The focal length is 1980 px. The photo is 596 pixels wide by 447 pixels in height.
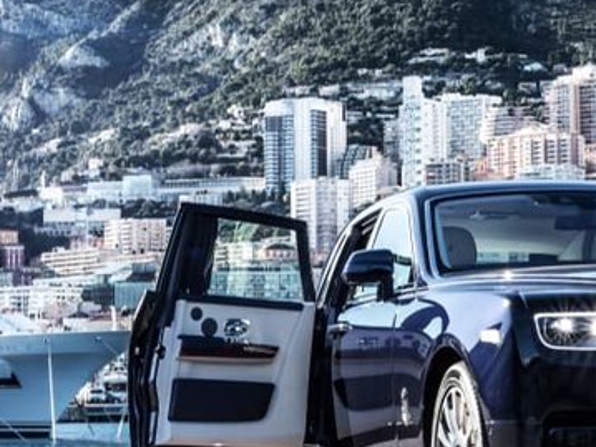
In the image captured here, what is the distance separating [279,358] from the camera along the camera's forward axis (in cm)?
878

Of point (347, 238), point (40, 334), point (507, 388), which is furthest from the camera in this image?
point (40, 334)

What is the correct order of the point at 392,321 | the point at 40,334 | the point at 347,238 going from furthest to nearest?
the point at 40,334
the point at 347,238
the point at 392,321

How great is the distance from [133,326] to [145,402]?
14.6 inches

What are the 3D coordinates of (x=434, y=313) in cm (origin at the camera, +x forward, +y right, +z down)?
(768, 53, 35)

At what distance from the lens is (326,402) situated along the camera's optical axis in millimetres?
8916

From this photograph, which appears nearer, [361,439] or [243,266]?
[361,439]

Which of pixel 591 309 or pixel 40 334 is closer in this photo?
pixel 591 309

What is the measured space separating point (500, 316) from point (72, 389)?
230 ft

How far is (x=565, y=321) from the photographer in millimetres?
6931

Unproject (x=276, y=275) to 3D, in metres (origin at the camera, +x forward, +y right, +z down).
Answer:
(10.30, -0.11, 0.27)

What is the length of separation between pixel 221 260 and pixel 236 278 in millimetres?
333

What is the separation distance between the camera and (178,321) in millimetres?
8651

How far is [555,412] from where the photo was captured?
685 centimetres

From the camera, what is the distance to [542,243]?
851cm

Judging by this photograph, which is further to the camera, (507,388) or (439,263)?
(439,263)

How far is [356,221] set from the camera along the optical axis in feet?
31.6

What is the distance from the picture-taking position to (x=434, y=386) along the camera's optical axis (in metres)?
7.69

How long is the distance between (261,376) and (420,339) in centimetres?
119

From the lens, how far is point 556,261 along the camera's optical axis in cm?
839

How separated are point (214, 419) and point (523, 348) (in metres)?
2.12

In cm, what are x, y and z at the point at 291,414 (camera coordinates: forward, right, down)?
(881, -3, 85)

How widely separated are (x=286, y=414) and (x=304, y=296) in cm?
72
